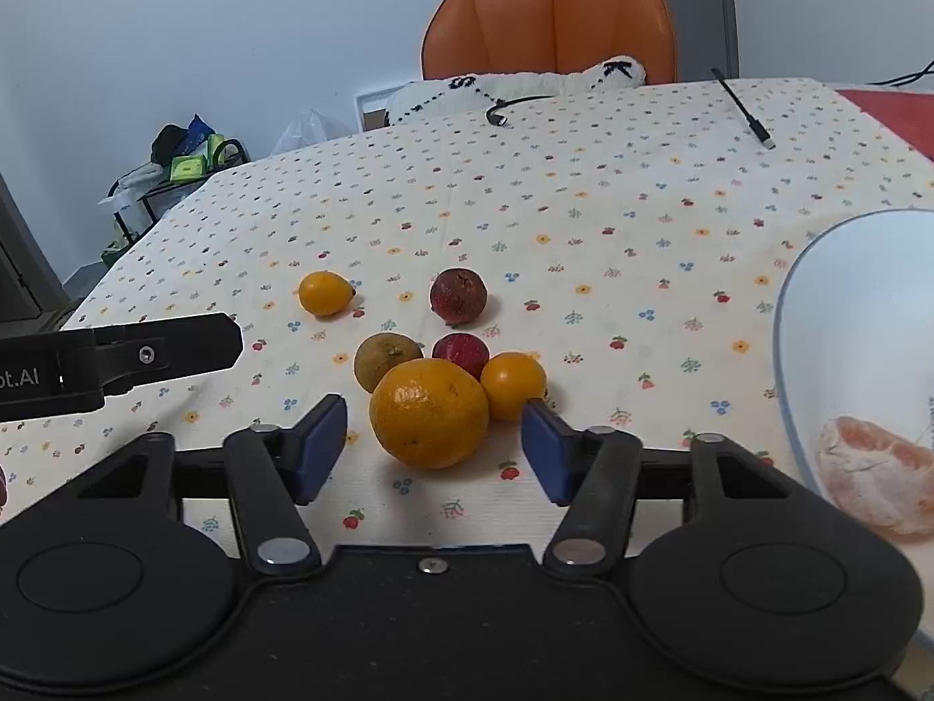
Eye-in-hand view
Operator: Considering only horizontal position, should the white bowl at 823,298 be moved right or left to be centred in the frame?
Robot: left
Operator: So if the white bowl at 823,298 were to go to where the large orange at 428,413 is, what's that move in the camera's left/right, up/down and forward/back?
Robot: left: 14.5 centimetres / down: 3.4 centimetres / forward: 0.4 centimetres
Operator: is the yellow-orange fruit at 323,294 farther from the camera than the white bowl at 823,298 or closer? one word please
Robot: farther
Operator: If the yellow-orange fruit at 323,294 is the reference, is the small orange fruit at 513,385 farther from the camera or closer?
Robot: closer
